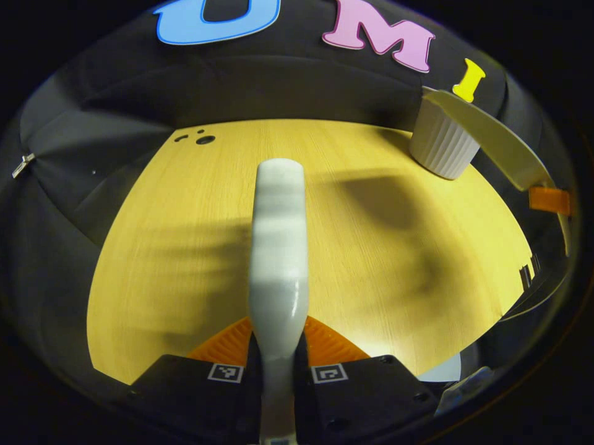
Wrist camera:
the surface at (327, 177) rearward offset from the surface at (414, 280) (mm):
130
estimated depth of the surface at (386, 119) (mm):
541
the surface at (279, 137) to the surface at (297, 369) depth separation (mm):
385
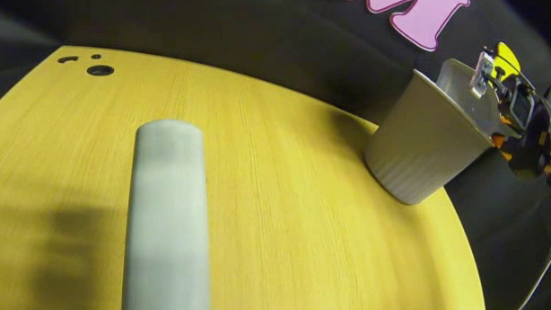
the surface at (268, 97) rearward offset from the surface at (168, 3) (mm):
196
estimated depth of the surface at (100, 94) (mm):
412
